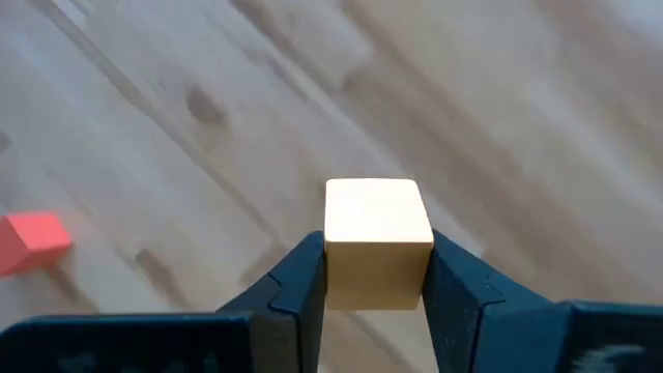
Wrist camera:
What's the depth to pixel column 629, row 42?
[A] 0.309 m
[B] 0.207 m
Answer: B
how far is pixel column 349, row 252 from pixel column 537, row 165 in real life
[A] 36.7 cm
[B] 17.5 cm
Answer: B
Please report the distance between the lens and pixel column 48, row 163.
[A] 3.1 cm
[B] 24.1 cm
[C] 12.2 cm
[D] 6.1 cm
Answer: B
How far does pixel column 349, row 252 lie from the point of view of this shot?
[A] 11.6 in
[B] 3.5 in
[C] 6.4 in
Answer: B
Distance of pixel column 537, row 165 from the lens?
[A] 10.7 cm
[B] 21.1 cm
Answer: B
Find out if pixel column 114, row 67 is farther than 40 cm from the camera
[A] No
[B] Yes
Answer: A
